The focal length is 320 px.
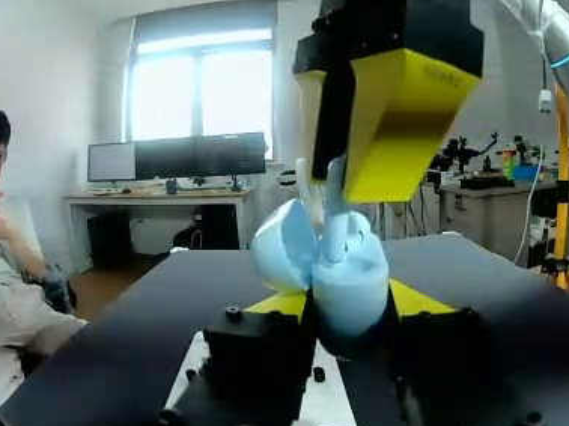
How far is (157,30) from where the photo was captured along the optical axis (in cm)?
264.5

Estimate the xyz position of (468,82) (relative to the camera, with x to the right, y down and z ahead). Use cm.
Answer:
(4.0, -2.8, 5.6)

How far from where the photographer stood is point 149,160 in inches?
97.50

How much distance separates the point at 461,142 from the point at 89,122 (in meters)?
3.201

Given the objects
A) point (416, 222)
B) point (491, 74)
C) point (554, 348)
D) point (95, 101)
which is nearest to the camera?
point (554, 348)

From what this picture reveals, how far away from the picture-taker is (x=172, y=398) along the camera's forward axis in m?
0.245

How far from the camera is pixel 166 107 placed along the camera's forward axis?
2.819 metres

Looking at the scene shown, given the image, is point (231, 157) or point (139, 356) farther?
point (231, 157)

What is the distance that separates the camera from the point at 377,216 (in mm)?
2385

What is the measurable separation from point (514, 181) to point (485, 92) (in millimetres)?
1516

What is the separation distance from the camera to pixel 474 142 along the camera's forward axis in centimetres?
250.6

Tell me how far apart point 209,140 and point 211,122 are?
1.587ft

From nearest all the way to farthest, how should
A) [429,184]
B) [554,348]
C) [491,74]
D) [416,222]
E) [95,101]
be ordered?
[554,348] → [429,184] → [416,222] → [491,74] → [95,101]

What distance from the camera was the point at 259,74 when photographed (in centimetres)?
270.7

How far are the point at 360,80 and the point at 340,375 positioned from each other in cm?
27.7

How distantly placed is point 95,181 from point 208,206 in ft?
4.026

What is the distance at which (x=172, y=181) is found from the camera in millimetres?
2293

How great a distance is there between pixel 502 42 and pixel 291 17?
217.0cm

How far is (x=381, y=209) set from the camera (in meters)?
2.399

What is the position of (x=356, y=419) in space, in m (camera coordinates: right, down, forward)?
(0.047, 0.170, 0.213)

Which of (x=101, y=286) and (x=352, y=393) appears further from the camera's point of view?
(x=101, y=286)

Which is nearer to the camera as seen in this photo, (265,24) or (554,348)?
(554,348)

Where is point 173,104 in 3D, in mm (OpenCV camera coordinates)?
(-1105, -988, 2811)
